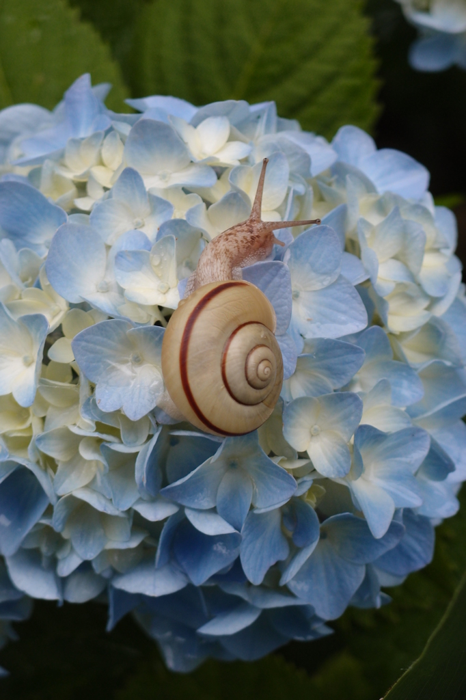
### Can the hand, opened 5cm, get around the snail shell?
Yes

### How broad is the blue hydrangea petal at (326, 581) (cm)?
1.9cm

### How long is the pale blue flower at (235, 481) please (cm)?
2.9cm

